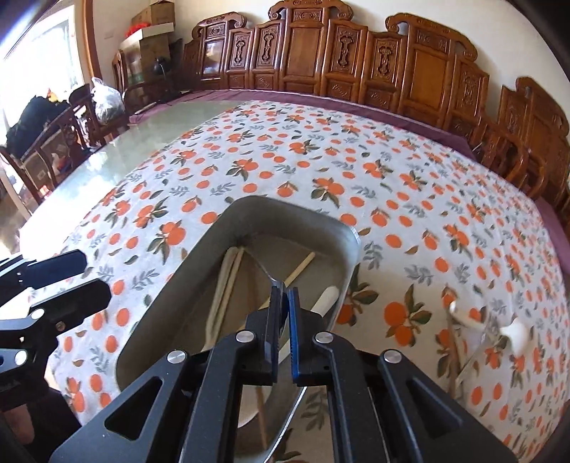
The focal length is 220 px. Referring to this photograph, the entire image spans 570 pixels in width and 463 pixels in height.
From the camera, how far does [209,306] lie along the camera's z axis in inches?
7.59

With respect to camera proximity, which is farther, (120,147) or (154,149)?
(120,147)

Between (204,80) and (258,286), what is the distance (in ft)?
5.78

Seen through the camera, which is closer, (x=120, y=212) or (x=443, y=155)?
(x=120, y=212)

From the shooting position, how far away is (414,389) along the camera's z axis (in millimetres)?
49

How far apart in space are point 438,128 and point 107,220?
1355 mm

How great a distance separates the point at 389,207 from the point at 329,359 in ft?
0.86

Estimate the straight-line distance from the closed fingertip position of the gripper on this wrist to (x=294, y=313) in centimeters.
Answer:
3.2

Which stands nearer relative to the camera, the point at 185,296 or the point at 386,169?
the point at 185,296

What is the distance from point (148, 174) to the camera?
0.35 meters

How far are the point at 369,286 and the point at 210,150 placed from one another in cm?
36.4

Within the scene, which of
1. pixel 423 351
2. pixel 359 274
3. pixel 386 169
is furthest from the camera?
pixel 386 169

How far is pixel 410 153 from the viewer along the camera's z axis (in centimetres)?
38.8

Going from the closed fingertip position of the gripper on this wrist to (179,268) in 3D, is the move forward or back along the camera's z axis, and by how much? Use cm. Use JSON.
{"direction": "forward", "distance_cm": 2.8}

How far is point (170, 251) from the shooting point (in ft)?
0.77

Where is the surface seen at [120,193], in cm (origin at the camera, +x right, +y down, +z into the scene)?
(-30.2, -8.6, 31.6)

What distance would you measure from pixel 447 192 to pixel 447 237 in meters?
0.12

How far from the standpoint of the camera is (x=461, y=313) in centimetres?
17.1

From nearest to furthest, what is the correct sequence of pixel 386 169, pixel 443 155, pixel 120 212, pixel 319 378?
1. pixel 319 378
2. pixel 120 212
3. pixel 386 169
4. pixel 443 155

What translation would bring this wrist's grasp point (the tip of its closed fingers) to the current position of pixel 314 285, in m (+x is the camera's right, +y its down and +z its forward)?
(0.028, 0.006, 0.075)

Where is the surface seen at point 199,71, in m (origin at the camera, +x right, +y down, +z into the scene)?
(-0.661, -1.320, 1.244)

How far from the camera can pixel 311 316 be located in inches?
3.79

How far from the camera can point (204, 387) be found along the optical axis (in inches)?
1.98

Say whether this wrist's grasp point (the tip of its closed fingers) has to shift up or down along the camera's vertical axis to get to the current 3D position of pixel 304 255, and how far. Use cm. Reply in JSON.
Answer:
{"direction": "up", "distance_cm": 2.1}

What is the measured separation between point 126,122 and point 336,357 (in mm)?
1875

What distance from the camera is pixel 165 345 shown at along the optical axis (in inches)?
6.17

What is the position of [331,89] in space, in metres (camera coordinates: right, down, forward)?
(0.264, -0.842, 0.994)
